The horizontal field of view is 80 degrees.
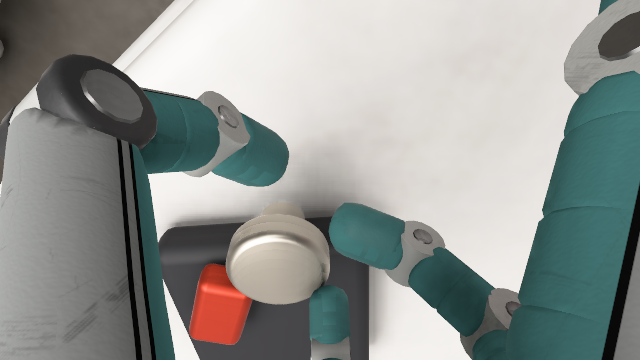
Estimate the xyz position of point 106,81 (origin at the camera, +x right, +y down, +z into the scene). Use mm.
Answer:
(-35, -16, 63)

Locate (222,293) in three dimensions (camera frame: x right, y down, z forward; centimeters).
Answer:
(-5.3, 6.2, 20.8)

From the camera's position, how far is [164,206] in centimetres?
23.6

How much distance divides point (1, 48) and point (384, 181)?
1234 millimetres

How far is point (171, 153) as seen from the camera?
7.6cm

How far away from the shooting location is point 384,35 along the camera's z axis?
180mm

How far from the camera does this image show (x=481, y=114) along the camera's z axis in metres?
0.204

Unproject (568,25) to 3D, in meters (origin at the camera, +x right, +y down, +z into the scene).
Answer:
(0.117, -0.073, 0.179)

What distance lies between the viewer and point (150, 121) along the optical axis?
0.221 ft

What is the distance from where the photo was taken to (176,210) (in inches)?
9.35

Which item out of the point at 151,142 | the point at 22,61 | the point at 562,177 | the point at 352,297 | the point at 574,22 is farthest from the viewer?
the point at 22,61

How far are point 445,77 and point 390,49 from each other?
33 mm

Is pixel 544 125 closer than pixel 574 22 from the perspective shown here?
No

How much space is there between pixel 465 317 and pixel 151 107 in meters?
0.099

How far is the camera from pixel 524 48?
18.5 cm

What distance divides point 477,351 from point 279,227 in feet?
0.292

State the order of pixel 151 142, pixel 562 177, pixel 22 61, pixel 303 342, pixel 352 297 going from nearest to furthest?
pixel 562 177, pixel 151 142, pixel 352 297, pixel 303 342, pixel 22 61

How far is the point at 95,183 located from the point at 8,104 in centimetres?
143.6

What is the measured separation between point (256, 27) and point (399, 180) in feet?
0.383

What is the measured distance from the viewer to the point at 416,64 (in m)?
0.188

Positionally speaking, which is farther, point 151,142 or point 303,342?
point 303,342

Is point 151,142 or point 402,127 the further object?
point 402,127

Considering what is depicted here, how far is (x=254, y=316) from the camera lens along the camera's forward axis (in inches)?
9.90
